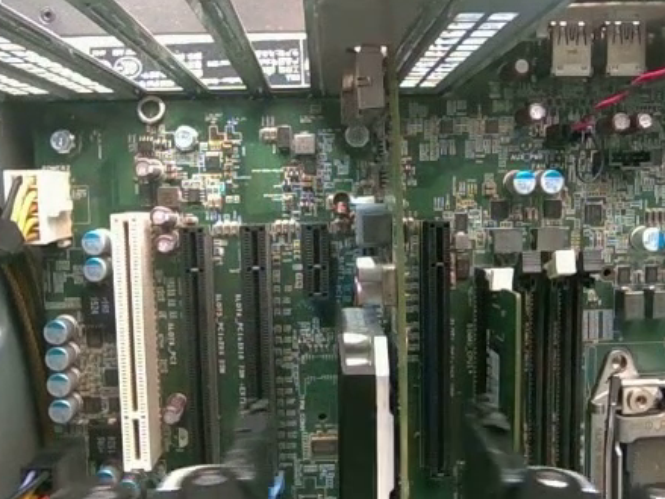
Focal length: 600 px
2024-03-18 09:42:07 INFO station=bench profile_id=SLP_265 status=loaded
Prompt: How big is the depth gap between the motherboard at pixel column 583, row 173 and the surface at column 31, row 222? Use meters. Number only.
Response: 0.029

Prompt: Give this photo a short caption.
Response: Inside an open desktop computer

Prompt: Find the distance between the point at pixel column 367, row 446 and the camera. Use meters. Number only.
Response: 0.141

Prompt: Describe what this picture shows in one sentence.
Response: A view into a computer case shows a green circuit board with white and black expansion slots, an upright card, memory slots and many small components, with dark gripper fingers at the bottom edge.

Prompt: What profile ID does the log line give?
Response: SLP_265

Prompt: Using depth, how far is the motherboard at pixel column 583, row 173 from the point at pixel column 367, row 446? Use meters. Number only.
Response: 0.127

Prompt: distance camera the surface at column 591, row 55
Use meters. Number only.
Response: 0.192

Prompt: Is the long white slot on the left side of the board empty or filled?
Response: The long white slot is empty.

